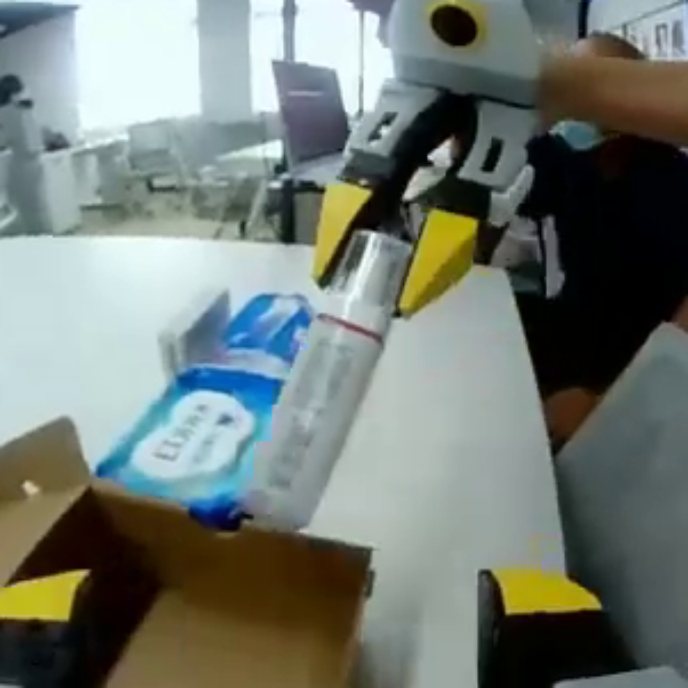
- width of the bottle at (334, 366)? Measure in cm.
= 3
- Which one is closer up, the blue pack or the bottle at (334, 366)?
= bottle
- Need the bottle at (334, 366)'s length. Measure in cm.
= 12
